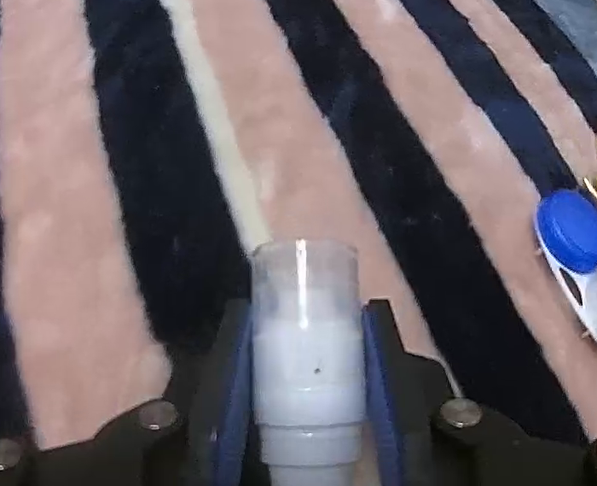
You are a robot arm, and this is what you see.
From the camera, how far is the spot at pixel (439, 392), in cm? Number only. 8.8
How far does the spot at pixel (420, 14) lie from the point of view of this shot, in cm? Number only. 21.6
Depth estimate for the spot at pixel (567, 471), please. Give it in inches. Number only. 2.7
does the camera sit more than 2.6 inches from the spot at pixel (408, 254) Yes.
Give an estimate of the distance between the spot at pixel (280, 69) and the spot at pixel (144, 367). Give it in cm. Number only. 11.2
